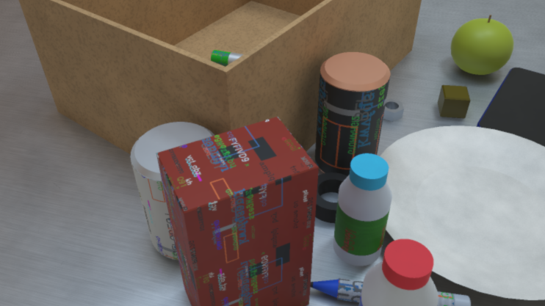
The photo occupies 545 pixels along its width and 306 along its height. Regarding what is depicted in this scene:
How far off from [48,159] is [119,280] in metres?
0.202

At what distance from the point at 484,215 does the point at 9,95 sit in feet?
1.975

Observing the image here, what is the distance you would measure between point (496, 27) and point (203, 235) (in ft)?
1.679

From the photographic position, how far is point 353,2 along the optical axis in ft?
1.724

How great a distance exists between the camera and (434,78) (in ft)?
2.251

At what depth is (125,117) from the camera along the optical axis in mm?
533

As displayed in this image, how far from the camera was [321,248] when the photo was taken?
1.560ft

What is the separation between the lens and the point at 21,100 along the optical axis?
25.91 inches

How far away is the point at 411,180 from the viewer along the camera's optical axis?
1.742ft

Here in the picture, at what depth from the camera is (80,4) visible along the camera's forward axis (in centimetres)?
59.6

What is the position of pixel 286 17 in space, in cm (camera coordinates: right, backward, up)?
(2.2, -82.0, 22.0)

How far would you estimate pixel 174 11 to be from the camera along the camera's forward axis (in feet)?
2.393

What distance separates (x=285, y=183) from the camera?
32.1 cm

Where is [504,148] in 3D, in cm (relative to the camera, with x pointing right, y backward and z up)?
(25.0, -55.7, 0.5)

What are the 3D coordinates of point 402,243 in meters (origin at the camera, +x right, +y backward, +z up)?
(0.083, -0.331, -0.058)
